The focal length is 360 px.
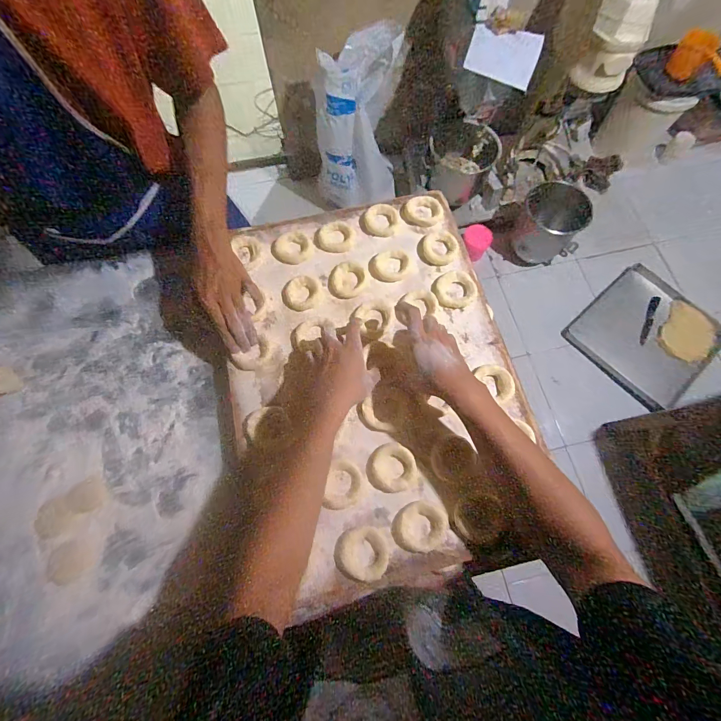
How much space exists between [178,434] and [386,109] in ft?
5.431

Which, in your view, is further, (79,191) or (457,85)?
(457,85)

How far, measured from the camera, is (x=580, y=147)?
4.864 ft

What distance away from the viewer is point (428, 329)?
499 mm

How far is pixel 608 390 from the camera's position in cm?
156.0

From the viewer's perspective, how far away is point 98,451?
21.09 inches

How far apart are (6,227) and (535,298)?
1.902 m

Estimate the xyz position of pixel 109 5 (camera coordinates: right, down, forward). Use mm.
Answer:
(-302, -426, 428)

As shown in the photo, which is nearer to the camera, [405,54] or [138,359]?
[138,359]

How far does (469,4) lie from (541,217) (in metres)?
0.769

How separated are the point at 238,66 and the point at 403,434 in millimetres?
2075

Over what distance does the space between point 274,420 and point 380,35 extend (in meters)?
1.526

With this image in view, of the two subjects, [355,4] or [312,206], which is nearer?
[355,4]

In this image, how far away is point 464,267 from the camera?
0.594m

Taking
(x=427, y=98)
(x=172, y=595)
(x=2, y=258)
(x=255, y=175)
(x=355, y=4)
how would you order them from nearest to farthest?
1. (x=172, y=595)
2. (x=2, y=258)
3. (x=355, y=4)
4. (x=427, y=98)
5. (x=255, y=175)

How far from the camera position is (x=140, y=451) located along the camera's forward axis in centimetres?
54.0

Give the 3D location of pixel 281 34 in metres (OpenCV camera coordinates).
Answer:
(-0.297, -1.233, 1.346)

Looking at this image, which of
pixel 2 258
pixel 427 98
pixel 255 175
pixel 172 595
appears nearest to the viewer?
pixel 172 595

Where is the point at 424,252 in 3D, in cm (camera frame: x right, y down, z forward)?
(10.8, -18.1, 59.9)

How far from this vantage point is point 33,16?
15.03 inches

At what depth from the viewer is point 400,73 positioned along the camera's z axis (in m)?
1.453

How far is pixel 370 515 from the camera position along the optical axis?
0.469 m

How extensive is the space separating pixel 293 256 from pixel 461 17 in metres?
1.268
